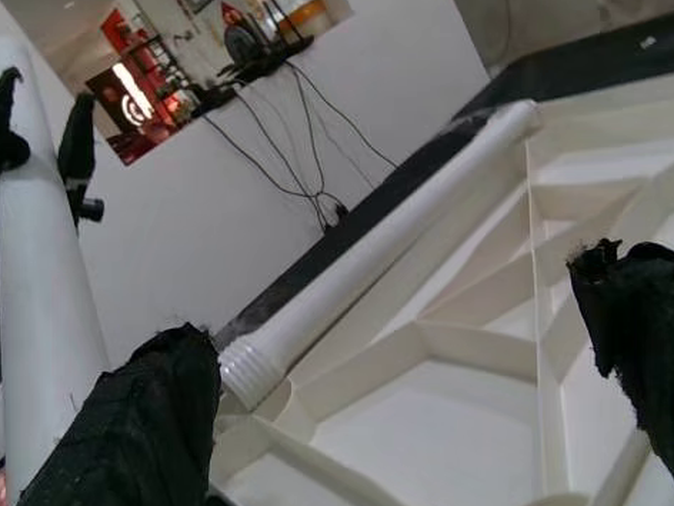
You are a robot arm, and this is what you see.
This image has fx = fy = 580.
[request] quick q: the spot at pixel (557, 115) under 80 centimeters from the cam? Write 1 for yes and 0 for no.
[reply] 1
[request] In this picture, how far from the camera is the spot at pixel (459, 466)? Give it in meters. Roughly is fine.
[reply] 0.29 meters
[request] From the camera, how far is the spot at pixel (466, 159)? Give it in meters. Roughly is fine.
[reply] 0.55 meters
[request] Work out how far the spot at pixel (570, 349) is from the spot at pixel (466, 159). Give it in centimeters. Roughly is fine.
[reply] 28 centimeters
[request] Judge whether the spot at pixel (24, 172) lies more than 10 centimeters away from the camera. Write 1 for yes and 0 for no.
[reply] 1
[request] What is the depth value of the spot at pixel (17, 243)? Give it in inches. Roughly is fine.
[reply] 10 inches
